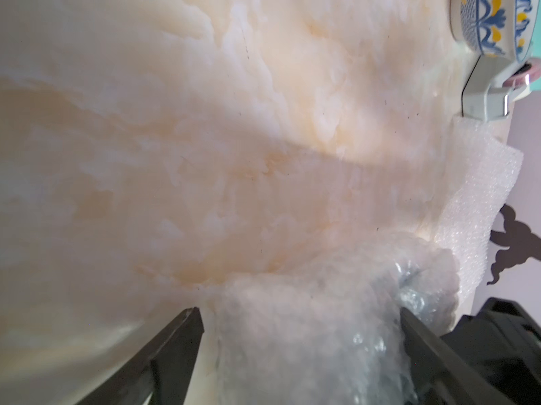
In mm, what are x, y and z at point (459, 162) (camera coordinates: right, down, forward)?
(258, -52, 284)

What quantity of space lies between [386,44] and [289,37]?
0.094 m

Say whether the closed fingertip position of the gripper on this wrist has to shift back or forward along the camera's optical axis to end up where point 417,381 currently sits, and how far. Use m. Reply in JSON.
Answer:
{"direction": "back", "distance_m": 0.019}

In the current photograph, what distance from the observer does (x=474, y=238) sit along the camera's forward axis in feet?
1.304

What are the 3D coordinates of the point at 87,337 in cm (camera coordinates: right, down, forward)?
(-6.3, 4.4, 8.6)

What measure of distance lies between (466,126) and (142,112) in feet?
1.130

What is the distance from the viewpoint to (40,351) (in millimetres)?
80

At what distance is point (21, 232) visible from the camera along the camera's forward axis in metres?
0.072

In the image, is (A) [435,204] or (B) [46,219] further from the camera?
(A) [435,204]

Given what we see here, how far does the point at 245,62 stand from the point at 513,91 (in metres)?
0.359

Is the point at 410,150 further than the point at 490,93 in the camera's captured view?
No

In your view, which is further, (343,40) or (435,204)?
(435,204)

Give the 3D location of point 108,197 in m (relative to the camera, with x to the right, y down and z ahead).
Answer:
(-0.054, -0.002, 0.082)

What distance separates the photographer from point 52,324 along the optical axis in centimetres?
8.0

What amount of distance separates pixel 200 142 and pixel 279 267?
77 mm

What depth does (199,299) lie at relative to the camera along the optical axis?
107 millimetres

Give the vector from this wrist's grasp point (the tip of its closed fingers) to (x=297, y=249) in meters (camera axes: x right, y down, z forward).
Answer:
(0.008, -0.021, 0.041)

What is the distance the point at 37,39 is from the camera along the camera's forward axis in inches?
2.61

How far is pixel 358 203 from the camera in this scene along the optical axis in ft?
0.547

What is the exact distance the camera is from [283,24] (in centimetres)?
10.6

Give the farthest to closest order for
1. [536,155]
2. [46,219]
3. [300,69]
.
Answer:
[536,155] > [300,69] > [46,219]

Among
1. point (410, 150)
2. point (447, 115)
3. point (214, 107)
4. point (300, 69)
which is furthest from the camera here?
point (447, 115)

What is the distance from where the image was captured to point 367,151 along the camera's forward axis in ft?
0.533

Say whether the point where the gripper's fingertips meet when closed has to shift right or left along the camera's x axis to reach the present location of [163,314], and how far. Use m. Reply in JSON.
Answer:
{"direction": "left", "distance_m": 0.053}

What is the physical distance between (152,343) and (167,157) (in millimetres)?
59

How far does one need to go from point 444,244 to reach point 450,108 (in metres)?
0.175

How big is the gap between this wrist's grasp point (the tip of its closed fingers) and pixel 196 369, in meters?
0.053
